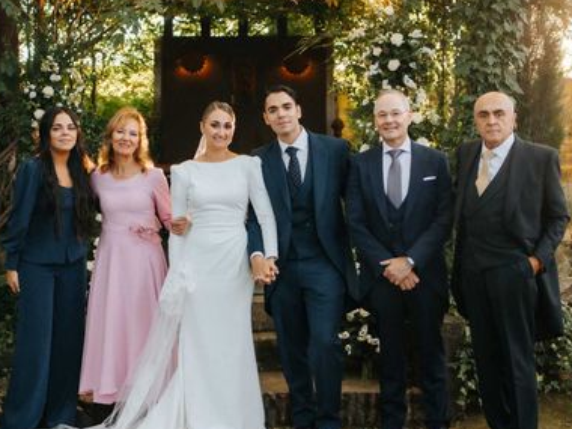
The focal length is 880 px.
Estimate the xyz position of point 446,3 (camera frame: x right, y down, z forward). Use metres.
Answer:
(1.35, -1.79, 7.53)

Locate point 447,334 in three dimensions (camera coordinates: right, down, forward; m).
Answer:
(1.03, 0.77, 5.74)

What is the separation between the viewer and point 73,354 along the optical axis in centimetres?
520

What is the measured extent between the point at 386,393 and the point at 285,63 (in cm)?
742

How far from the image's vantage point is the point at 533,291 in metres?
4.55

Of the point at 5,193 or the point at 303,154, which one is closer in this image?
the point at 303,154

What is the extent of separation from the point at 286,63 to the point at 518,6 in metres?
5.02

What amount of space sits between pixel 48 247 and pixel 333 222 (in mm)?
1661

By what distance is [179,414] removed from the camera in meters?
4.99

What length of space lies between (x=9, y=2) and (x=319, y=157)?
3.36 meters

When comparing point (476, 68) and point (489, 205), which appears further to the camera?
point (476, 68)

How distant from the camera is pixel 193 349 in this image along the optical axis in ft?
16.6

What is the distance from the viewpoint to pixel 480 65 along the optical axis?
278 inches

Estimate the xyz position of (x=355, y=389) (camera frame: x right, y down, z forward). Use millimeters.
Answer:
(429, 1079, 5533)

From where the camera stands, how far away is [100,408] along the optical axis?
212 inches

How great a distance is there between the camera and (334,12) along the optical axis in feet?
34.6

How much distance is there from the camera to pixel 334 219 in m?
4.92

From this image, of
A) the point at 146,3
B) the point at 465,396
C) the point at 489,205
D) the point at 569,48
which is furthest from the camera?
the point at 569,48

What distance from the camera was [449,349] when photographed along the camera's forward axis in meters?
5.73

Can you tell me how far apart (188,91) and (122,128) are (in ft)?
22.1

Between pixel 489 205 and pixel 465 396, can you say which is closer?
pixel 489 205

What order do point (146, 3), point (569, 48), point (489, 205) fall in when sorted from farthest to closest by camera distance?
point (569, 48) > point (146, 3) > point (489, 205)

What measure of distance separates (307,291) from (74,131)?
5.45ft
